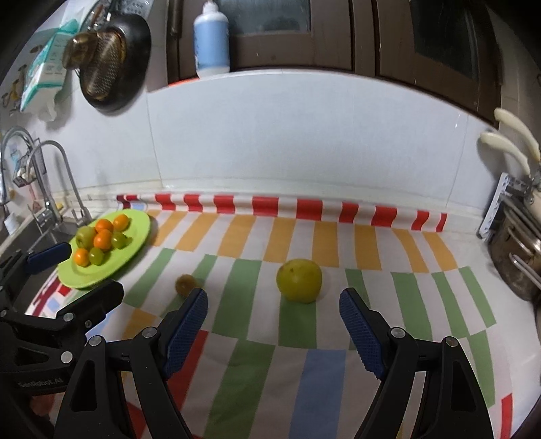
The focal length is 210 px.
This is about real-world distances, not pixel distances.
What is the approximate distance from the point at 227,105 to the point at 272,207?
189mm

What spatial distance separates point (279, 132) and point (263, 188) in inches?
4.02

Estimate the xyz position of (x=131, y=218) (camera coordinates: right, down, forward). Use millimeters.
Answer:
(-286, -28, 348)

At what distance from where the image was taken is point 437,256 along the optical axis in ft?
0.88

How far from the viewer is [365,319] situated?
0.08m

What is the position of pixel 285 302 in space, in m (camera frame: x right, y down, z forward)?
(0.013, 0.079, 0.225)

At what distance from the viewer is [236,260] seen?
0.28m

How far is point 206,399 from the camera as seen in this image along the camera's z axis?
0.437 feet

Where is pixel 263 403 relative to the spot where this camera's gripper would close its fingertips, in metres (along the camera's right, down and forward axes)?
(-0.010, 0.111, 0.005)

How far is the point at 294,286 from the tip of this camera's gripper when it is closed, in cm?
7.6

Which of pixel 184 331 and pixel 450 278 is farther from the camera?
pixel 450 278

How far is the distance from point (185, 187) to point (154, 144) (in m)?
0.11

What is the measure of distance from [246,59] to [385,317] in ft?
1.49

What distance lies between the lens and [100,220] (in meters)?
0.30

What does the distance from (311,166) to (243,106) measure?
14.7cm

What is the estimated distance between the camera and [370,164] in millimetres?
305

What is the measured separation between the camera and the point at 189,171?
363 millimetres

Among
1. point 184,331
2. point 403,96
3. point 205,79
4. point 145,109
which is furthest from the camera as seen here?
point 145,109

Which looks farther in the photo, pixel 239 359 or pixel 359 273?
pixel 359 273

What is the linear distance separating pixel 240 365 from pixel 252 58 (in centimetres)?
45.3

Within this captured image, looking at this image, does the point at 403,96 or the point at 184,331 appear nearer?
the point at 184,331

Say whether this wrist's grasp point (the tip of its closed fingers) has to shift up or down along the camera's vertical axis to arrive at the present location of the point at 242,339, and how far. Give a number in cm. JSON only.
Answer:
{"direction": "down", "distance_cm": 7.1}

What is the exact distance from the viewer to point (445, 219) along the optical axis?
12.04 inches

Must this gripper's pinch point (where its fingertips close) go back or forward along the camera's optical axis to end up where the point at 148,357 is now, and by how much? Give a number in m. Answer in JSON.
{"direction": "back", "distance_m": 0.075}

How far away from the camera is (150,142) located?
33.2cm

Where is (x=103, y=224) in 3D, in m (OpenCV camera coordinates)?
(-0.320, -0.016, 0.297)

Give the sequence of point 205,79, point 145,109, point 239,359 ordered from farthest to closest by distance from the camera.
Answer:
point 145,109, point 205,79, point 239,359
